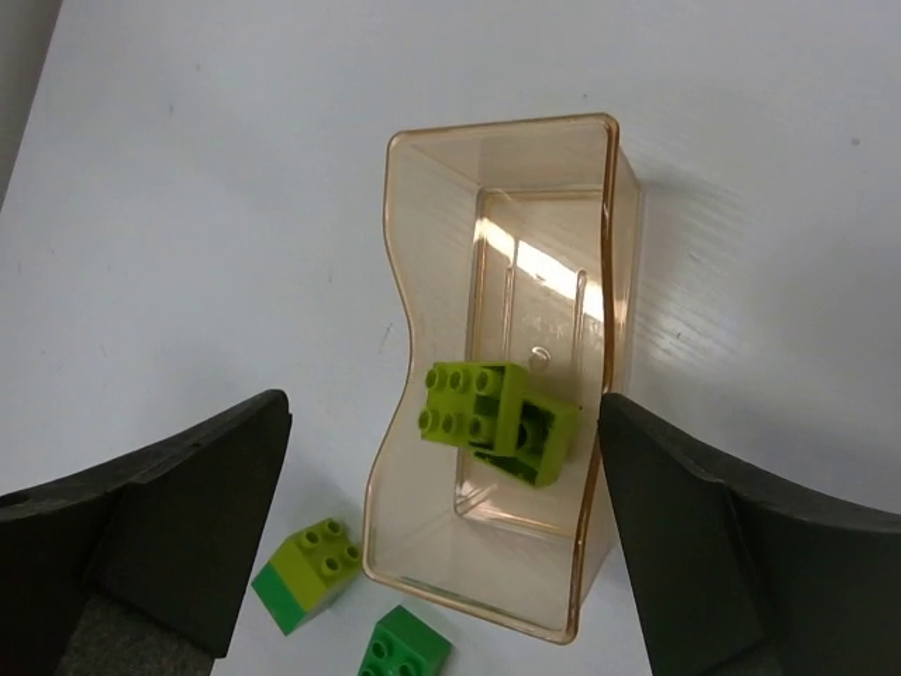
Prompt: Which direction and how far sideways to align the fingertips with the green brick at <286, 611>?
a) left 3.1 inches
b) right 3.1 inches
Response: a

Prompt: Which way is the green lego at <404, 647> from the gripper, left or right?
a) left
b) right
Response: a

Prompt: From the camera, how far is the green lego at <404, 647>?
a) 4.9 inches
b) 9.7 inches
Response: b

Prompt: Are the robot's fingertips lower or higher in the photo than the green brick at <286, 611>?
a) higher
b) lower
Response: a

